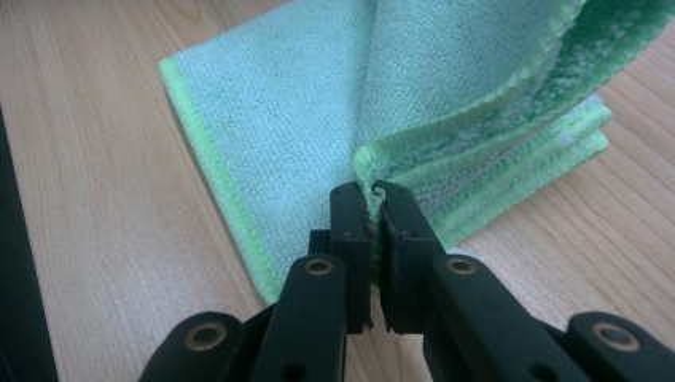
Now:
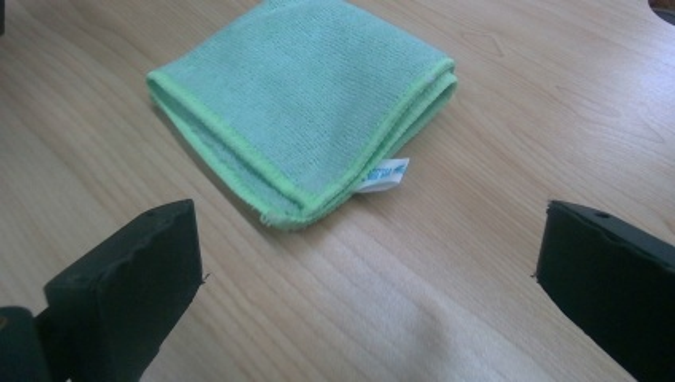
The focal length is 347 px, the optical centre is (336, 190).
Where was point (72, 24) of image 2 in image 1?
out of view
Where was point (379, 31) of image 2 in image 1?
out of view
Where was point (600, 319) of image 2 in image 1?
on the gripper
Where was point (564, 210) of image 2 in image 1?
on the gripper
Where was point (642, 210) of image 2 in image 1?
out of view
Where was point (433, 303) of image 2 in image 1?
out of view
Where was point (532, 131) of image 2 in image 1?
out of view
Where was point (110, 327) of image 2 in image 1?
on the gripper
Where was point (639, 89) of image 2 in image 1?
out of view
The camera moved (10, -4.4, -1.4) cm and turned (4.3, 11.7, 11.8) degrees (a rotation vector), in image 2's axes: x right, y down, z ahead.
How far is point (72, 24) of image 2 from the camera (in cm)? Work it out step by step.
In image 1: out of view, so can't triangulate
Depth by eye ≈ 23.2 cm
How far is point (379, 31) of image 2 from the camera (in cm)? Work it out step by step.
In image 1: out of view, so can't triangulate
Depth by eye ≈ 18.1 cm
